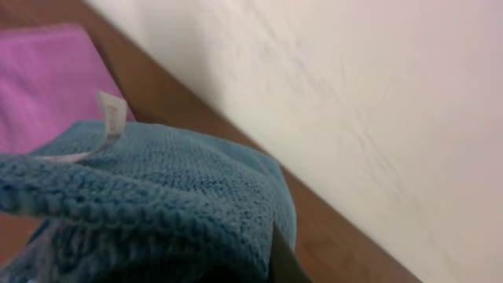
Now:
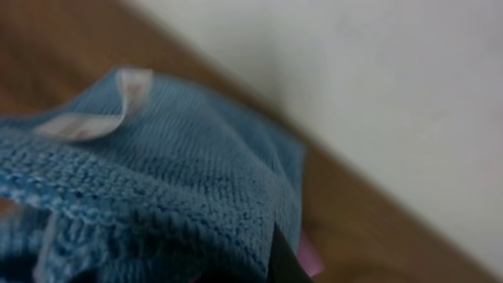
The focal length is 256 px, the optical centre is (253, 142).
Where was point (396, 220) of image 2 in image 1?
[221, 130]
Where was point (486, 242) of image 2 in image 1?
[284, 150]
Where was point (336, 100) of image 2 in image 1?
[173, 36]
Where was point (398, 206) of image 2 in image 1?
[225, 122]
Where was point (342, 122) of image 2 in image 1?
[180, 54]
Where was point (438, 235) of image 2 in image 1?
[254, 145]
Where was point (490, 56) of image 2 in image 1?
[248, 12]
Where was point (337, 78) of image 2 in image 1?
[170, 18]
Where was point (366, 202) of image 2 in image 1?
[198, 114]
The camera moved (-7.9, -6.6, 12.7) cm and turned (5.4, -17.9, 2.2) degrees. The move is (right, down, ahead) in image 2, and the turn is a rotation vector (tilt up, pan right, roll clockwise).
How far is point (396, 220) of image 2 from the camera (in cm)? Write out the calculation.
In image 1: (221, 130)
Lens distortion: small
Without the rotation = (221, 130) rotated by (-5.4, 17.9, -2.2) degrees = (302, 154)
Shift in x = 302 - 396 = -94 px
Pixels from centre = 302 - 253 = 49 px
Depth = (focal length · move right - pixels from centre · move ahead) / shift = (256 · (-7.9) - 49 · 12.7) / (-94) = (-2022.4 - 622.3) / (-94) = -2644.7 / (-94) = 28.1 cm
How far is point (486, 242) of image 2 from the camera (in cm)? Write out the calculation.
In image 1: (284, 150)
Lens distortion: small
Without the rotation = (284, 150) rotated by (-5.4, 17.9, -2.2) degrees = (373, 173)
Shift in x = 373 - 486 = -113 px
Pixels from centre = 373 - 253 = 120 px
Depth = (focal length · move right - pixels from centre · move ahead) / shift = (256 · (-7.9) - 120 · 12.7) / (-113) = (-2022.4 - 1524) / (-113) = -3546.4 / (-113) = 31.4 cm
